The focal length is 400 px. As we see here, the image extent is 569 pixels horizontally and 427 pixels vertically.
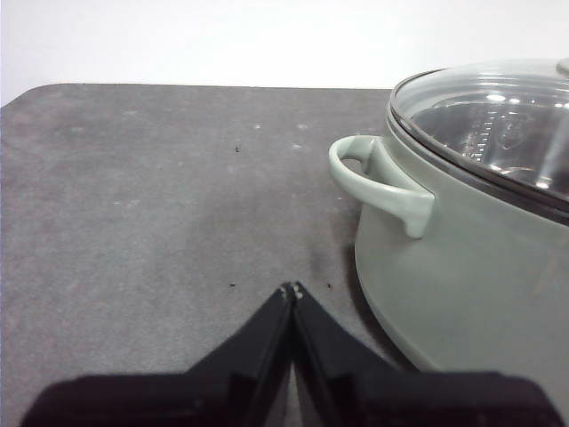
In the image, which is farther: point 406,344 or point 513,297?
point 406,344

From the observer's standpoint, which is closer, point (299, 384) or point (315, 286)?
point (299, 384)

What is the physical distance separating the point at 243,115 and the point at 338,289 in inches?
15.32

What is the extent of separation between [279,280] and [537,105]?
245mm

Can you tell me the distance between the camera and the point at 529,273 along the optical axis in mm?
161

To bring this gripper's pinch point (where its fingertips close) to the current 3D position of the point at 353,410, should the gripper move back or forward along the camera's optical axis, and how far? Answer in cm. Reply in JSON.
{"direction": "back", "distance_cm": 7.9}

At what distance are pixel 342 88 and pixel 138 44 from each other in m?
0.371

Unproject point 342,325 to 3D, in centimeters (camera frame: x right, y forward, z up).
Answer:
(3.6, 27.9, -7.7)

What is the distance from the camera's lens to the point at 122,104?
63.3 cm

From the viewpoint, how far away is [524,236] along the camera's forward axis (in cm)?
15.8

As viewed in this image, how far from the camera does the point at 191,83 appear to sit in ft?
2.432

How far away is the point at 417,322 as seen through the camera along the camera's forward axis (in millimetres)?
216

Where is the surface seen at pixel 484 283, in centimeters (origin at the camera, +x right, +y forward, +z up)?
(8.4, 17.6, -3.0)

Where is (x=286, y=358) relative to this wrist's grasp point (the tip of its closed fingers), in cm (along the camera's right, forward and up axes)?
(-0.1, -2.1, -1.3)

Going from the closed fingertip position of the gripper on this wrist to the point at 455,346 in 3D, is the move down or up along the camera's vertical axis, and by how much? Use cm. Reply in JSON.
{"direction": "down", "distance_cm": 3.8}

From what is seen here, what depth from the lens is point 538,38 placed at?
752 millimetres

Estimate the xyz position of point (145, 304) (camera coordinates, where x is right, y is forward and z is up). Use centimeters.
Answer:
(-10.3, 28.6, -6.4)

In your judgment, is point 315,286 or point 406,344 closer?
point 406,344

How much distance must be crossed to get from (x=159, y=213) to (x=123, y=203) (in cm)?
4.2

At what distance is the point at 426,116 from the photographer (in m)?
0.286

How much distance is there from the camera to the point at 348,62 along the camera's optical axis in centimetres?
74.8

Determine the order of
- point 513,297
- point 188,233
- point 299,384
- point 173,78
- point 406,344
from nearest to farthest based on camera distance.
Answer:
point 299,384 < point 513,297 < point 406,344 < point 188,233 < point 173,78

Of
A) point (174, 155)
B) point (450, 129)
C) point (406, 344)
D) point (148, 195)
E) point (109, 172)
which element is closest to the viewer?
point (406, 344)

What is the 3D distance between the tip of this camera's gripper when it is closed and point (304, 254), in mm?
208

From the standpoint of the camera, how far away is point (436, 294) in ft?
0.651

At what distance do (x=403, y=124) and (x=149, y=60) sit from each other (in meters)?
0.629

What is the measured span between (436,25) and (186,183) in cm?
56.1
